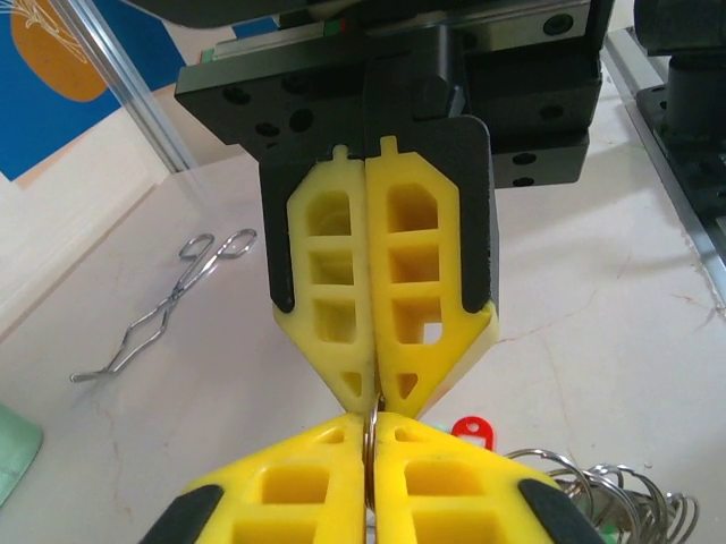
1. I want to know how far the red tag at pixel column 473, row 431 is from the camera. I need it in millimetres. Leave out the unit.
236
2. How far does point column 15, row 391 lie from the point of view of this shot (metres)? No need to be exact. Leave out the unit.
0.44
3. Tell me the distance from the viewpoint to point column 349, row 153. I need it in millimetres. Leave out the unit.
100
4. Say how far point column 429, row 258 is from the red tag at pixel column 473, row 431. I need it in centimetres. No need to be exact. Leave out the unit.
17
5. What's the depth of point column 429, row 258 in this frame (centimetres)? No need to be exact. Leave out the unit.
10
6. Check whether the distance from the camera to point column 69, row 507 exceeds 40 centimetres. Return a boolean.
False
